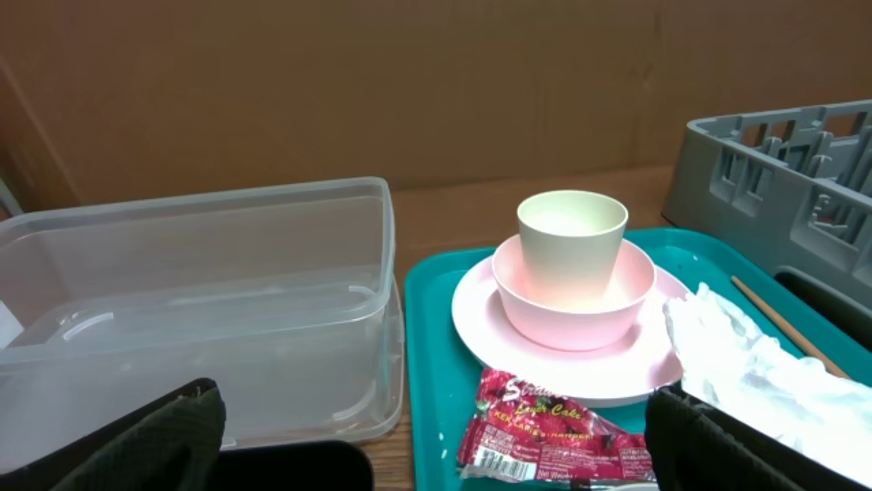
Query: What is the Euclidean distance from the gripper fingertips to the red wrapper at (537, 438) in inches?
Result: 7.4
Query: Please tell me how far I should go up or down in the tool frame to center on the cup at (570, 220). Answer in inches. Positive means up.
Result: -2.4
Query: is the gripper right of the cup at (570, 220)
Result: No
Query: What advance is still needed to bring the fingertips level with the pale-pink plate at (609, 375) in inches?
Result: 6.2
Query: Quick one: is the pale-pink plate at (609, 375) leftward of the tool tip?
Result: No
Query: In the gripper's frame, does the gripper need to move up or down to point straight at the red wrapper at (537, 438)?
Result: down
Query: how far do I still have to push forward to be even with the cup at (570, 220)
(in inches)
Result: 9.7
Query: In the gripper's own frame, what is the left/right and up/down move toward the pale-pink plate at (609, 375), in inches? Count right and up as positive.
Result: (4.5, -5.3)
